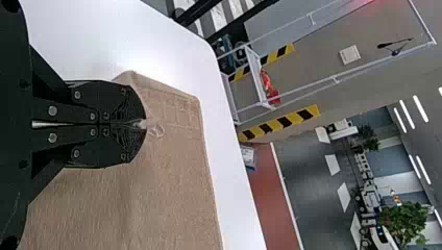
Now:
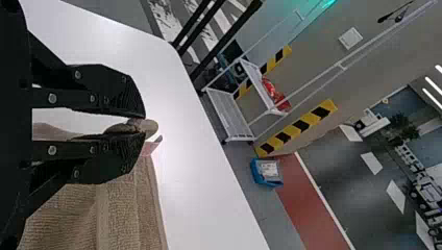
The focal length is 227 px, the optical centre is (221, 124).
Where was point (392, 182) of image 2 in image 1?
[344, 184]
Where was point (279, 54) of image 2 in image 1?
[282, 50]
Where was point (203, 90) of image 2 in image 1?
hidden
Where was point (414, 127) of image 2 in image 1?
[376, 140]
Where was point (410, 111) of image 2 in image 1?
[377, 125]
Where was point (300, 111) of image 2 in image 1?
[287, 109]
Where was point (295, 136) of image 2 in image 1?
[276, 130]
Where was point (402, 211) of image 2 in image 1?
[344, 210]
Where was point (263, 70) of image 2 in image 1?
[263, 61]
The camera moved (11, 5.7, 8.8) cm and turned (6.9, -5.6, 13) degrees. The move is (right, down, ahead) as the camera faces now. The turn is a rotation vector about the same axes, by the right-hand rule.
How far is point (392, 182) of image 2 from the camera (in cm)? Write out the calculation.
Same point in image 1: (344, 184)
Lens distortion: small
Corrected for the turn = (344, 184) rotated by (-6.9, 5.6, -13) degrees = (394, 184)
Shift in x = 394 - 392 = 2 px, too small to triangulate
Depth by eye ≈ 618.7 cm
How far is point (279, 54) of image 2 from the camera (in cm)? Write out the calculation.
Same point in image 1: (282, 50)
Lens distortion: small
Corrected for the turn = (282, 50) rotated by (-6.9, 5.6, -13) degrees = (288, 63)
Shift in x = 288 - 279 = 9 px, too small to triangulate
Depth by eye ≈ 201.3 cm
